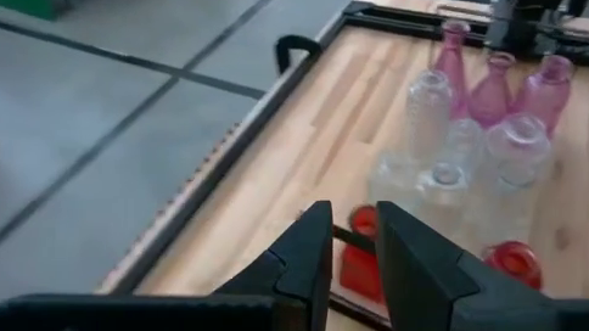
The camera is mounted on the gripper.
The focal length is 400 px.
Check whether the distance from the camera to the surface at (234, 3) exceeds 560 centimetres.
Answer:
No.
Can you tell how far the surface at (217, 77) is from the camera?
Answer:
It's about 232 centimetres away.
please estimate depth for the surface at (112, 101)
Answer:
It's 228 centimetres away.
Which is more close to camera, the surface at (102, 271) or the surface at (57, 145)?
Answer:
The surface at (102, 271), I think.
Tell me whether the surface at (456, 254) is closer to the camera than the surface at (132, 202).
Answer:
Yes.
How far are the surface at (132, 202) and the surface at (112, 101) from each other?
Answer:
Around 79 centimetres, point to point.
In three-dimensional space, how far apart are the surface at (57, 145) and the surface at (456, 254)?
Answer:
Approximately 237 centimetres.
